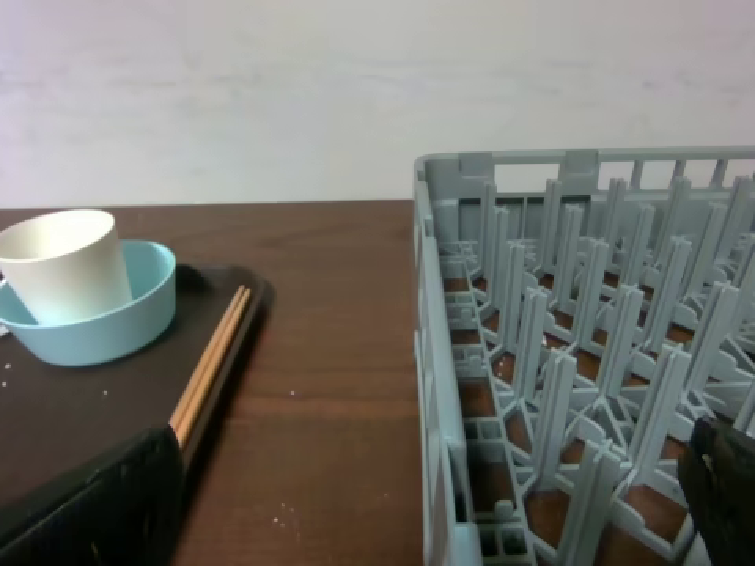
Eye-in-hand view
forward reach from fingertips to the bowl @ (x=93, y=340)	0.223 meters
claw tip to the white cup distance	0.332 meters
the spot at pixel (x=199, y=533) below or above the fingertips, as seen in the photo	below
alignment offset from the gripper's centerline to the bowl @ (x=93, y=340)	0.225 meters left, 0.108 meters down
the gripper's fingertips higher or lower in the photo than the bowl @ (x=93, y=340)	lower
